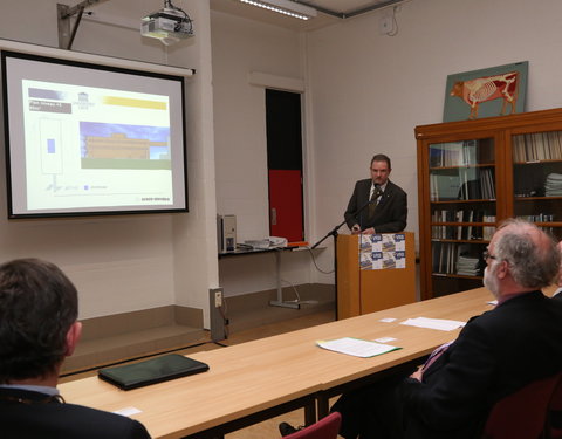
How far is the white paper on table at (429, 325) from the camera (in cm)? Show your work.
Opposite edges: (403, 320), (462, 327)
Actual span ≈ 27.0 cm
Span in pixels = √((462 − 403)² + (327 − 320)²) = 59 px
Focal length ≈ 580 px
Distance = focal length × actual span / span in pixels = 580 × 27.0 / 59 = 265.4 cm
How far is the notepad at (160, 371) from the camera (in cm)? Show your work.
Opposite edges: (106, 382), (201, 361)
Actual span ≈ 32.5 cm
Span in pixels = √((201 − 106)² + (382 − 361)²) = 97 px
Distance = focal length × actual span / span in pixels = 580 × 32.5 / 97 = 194.3 cm
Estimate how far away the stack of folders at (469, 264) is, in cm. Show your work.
Opposite edges: (456, 266), (480, 266)
Actual span ≈ 22.3 cm
Span in pixels = 480 − 456 = 24 px
Distance = focal length × actual span / span in pixels = 580 × 22.3 / 24 = 538.9 cm
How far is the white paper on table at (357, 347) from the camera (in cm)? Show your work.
Opposite edges: (316, 343), (400, 349)
Actual span ≈ 32.6 cm
Span in pixels = √((400 − 316)² + (349 − 343)²) = 84 px
Distance = focal length × actual span / span in pixels = 580 × 32.6 / 84 = 225.1 cm
